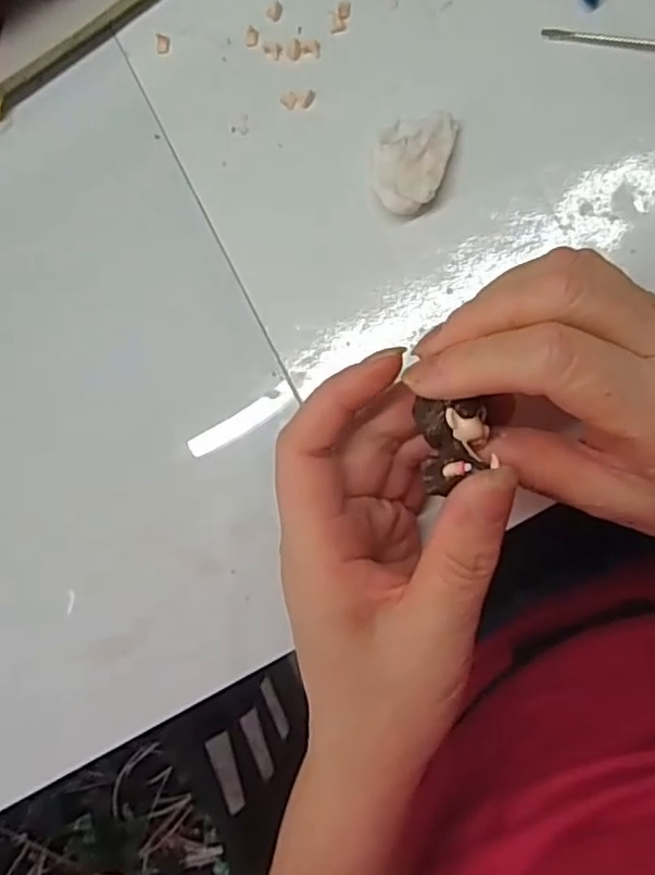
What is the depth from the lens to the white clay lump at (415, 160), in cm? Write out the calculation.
Opposite edges: (436, 114), (401, 219)
True size parallel to the image plane ≈ 4.6 cm
Size in pixels = sqrt((436 - 401)^2 + (219 - 114)^2) = 111 px
Focal length ≈ 690 px
Depth = focal length * true size / size in pixels = 690 * 4.6 / 111 = 28.6 cm
